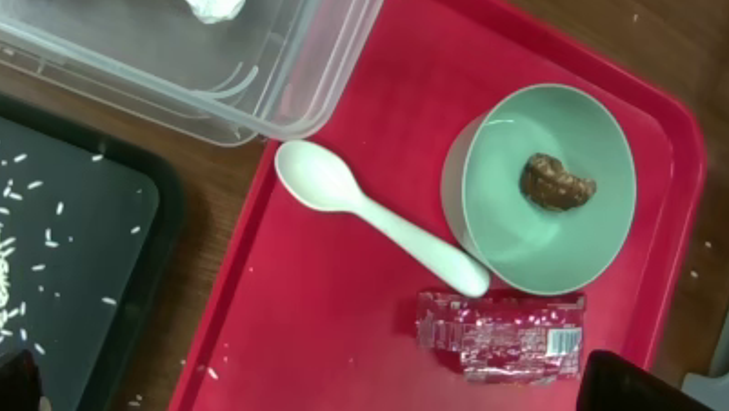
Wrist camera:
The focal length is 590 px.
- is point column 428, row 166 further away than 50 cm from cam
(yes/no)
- no
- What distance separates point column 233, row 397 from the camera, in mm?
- 327 mm
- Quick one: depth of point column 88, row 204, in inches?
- 11.5 in
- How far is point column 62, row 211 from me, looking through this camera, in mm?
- 289 mm
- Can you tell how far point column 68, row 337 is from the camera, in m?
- 0.293 m
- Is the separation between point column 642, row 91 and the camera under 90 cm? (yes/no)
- yes
